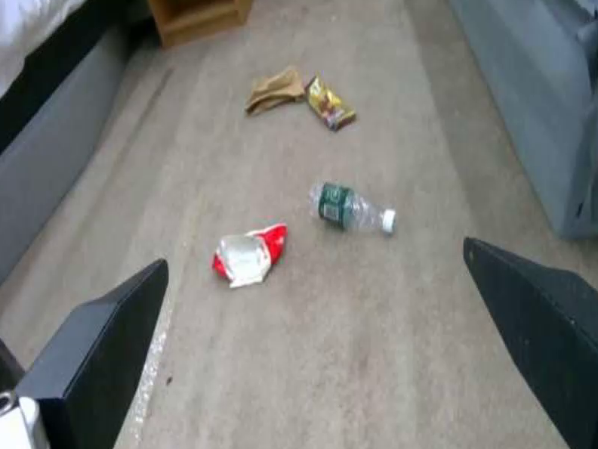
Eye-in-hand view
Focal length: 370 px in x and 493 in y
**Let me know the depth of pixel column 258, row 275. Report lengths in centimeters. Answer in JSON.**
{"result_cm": 74.0}

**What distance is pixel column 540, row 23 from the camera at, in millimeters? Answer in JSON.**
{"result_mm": 553}

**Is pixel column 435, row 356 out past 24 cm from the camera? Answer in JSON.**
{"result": true}

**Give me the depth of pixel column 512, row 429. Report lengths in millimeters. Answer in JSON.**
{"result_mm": 487}

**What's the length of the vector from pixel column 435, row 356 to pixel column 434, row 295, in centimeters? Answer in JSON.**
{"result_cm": 8.8}

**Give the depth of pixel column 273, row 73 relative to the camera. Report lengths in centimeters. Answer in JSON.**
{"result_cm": 128.1}

